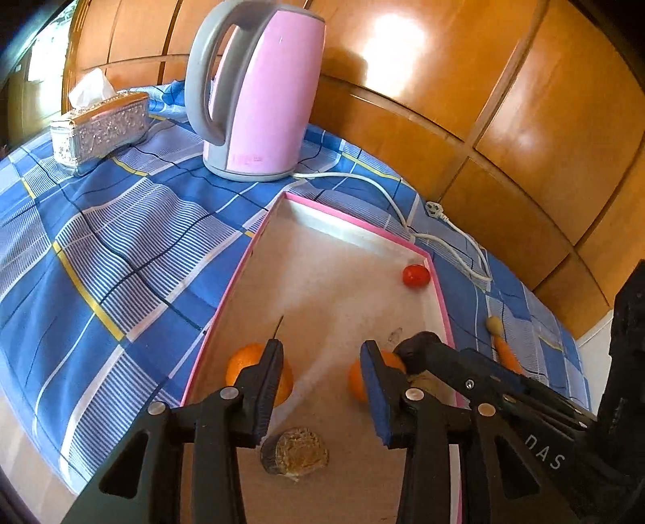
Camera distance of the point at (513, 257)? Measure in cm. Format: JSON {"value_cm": 44.1}
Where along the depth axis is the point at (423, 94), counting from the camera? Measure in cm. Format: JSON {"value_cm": 31.6}
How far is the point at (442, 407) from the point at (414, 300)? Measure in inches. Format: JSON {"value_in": 7.7}
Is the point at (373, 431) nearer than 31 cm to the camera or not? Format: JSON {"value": true}
